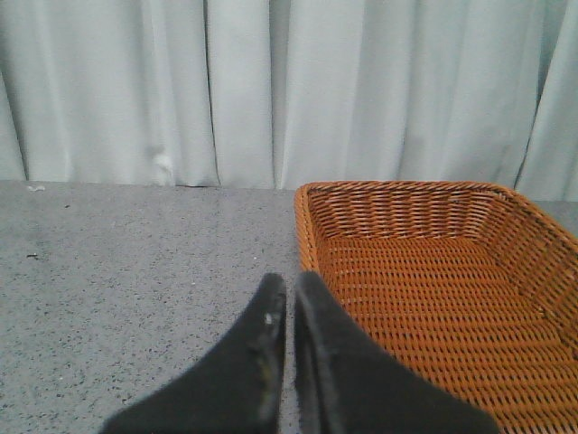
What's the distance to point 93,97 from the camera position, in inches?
23.3 in

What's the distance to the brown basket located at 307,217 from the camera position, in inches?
16.2 in

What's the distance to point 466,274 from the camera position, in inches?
16.8 in

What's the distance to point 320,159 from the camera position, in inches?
24.5 in

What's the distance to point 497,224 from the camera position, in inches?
18.6 in

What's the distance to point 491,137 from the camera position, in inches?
23.1 in

